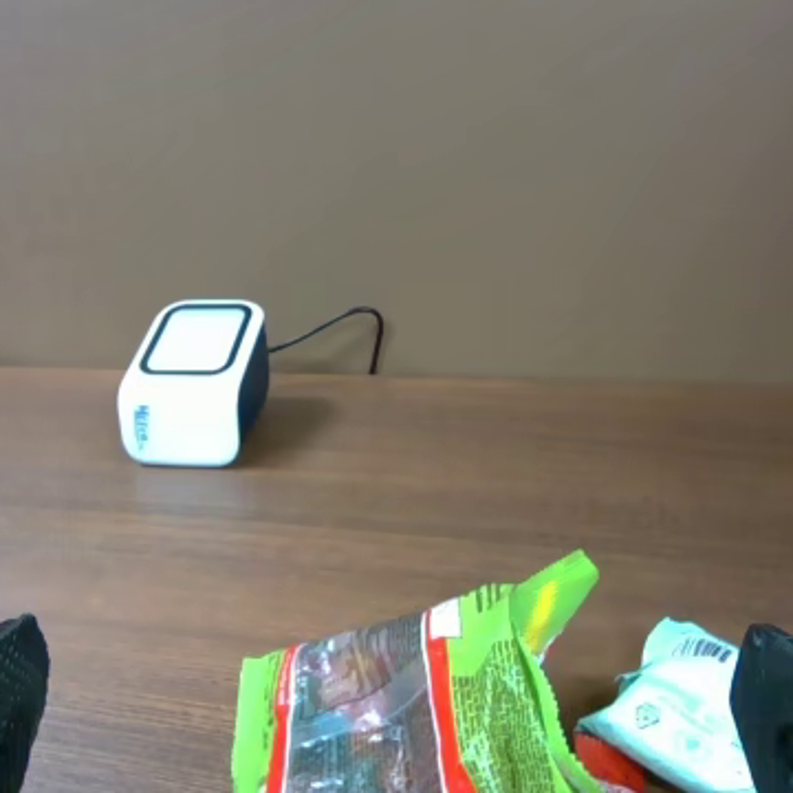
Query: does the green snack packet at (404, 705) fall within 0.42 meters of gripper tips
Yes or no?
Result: Yes
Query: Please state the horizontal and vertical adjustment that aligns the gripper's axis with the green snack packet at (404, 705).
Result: Right 0.005 meters, down 0.178 meters
